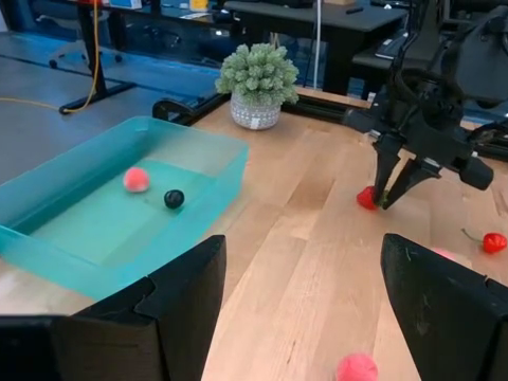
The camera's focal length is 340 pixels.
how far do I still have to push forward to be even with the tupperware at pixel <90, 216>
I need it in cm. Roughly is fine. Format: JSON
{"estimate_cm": 28}
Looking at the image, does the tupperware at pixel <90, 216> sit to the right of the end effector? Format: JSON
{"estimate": false}
